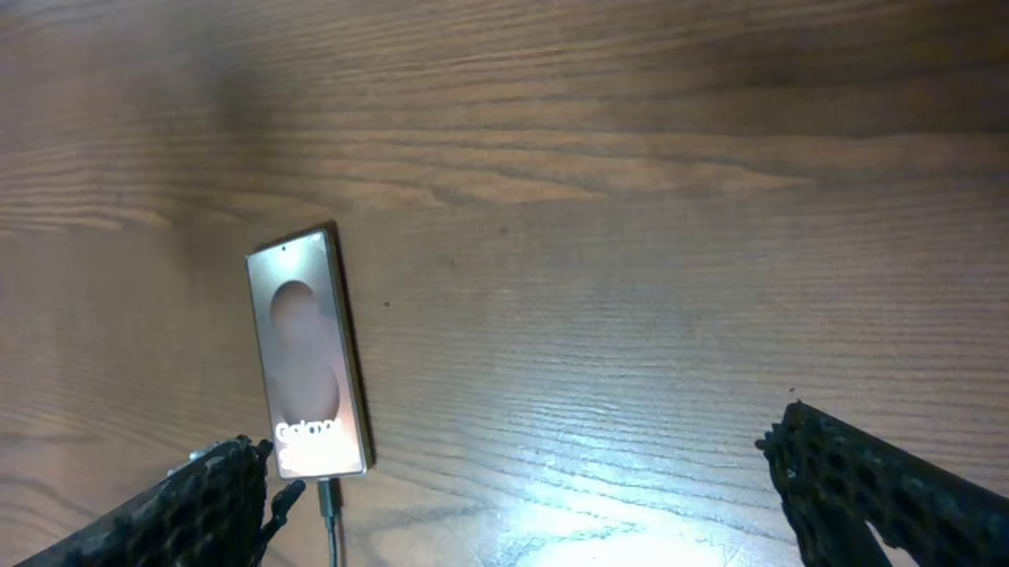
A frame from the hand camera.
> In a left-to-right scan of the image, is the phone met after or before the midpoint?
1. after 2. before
2
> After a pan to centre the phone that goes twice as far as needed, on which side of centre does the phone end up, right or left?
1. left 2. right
2
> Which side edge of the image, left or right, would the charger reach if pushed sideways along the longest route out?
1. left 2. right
2
